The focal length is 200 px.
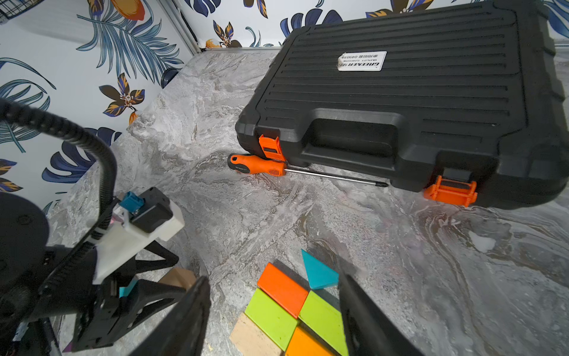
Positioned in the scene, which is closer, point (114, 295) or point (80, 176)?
point (114, 295)

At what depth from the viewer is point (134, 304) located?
0.205m

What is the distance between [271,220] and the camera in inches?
11.94

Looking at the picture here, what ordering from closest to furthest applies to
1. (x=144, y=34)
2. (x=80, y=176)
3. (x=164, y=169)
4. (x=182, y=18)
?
(x=164, y=169)
(x=80, y=176)
(x=144, y=34)
(x=182, y=18)

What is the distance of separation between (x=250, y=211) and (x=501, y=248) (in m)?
0.300

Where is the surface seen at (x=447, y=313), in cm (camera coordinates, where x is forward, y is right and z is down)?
(19.4, 16.8, 12.7)

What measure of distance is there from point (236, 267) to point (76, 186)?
21.59 inches

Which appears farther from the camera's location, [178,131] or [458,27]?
[178,131]

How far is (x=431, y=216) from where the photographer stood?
0.785 feet

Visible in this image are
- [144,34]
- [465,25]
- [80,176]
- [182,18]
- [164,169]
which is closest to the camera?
[465,25]

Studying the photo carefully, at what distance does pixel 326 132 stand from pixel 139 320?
1.042ft

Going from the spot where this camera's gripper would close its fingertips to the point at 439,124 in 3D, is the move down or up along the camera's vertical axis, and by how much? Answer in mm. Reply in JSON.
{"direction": "up", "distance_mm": 100}

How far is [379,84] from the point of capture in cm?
26.6

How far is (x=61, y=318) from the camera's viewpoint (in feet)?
1.113

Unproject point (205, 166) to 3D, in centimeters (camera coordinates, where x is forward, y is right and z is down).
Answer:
(40.9, -14.4, -1.4)

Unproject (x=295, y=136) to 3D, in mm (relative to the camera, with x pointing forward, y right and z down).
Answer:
(275, 27, -48)

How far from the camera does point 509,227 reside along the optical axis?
0.696ft

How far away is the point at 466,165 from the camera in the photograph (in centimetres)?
19.4

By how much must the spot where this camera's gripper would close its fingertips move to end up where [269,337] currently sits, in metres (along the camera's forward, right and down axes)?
(0.128, -0.007, 0.120)

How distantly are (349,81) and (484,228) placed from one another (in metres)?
0.229

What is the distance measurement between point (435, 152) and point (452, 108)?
0.182 feet

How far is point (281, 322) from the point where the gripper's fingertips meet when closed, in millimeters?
168

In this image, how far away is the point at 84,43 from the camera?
535mm

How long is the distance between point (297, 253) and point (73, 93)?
710 millimetres

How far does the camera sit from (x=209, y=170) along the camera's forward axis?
402 millimetres

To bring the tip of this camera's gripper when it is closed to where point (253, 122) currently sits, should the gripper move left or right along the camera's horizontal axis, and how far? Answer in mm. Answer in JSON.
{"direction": "left", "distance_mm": 35}

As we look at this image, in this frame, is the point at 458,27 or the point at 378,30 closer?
the point at 458,27
